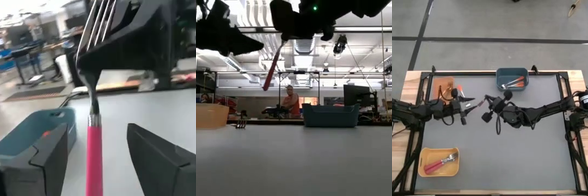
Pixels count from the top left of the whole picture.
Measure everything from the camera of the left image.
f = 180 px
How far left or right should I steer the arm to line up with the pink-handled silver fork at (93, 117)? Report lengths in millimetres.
1 to the left
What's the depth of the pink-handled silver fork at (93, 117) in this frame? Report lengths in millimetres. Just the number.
145
